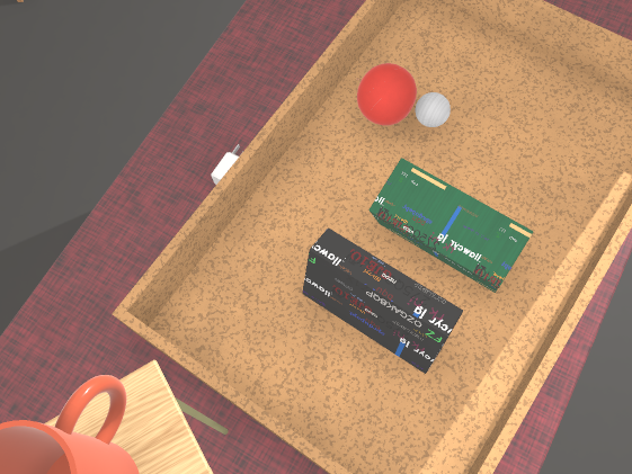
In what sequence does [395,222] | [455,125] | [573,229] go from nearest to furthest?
1. [395,222]
2. [573,229]
3. [455,125]

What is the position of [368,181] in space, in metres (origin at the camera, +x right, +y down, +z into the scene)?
(0.065, -0.068, 0.818)

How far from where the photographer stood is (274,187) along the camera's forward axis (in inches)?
32.38

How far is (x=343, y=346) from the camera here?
744 millimetres

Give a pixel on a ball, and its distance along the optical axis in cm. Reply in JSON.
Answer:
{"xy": [433, 109], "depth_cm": 80.6}

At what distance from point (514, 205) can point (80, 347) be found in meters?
0.532

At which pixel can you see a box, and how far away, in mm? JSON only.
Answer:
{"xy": [450, 224], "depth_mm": 688}

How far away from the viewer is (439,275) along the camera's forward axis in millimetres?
768

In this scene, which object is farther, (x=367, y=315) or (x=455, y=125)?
(x=455, y=125)

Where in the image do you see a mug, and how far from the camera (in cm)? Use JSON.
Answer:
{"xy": [39, 466], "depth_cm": 41.9}

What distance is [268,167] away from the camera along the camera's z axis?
82.0 cm

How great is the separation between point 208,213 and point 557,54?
0.493 meters

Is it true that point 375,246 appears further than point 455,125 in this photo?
No

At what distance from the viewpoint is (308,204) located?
31.94 inches

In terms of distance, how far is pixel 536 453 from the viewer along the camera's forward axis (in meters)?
0.693

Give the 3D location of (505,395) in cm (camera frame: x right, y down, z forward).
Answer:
(20.2, 16.9, 71.4)

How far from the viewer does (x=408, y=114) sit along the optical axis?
0.851m

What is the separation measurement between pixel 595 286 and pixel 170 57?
54.44 inches

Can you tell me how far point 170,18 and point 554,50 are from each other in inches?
48.96

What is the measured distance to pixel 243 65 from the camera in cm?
89.7
